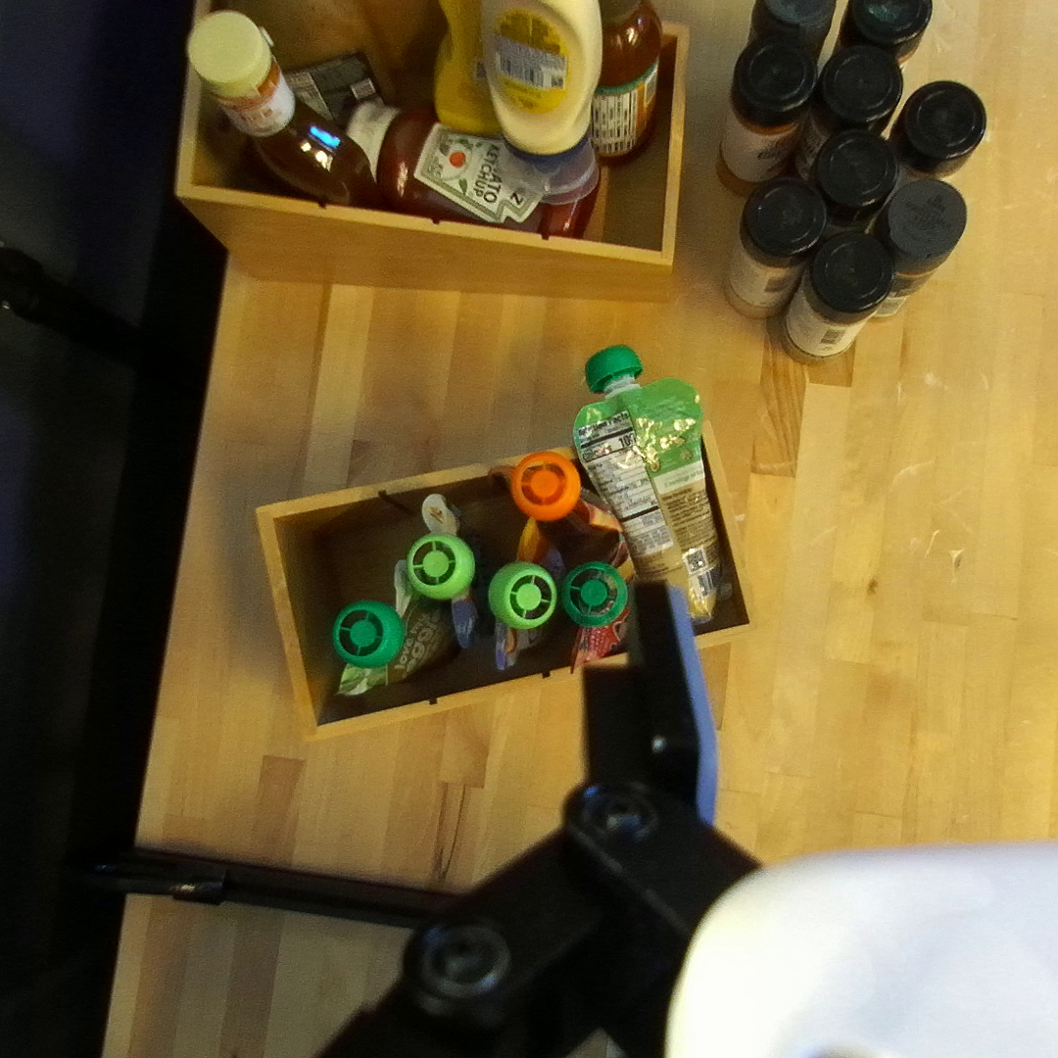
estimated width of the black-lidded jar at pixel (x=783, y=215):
0.04 metres
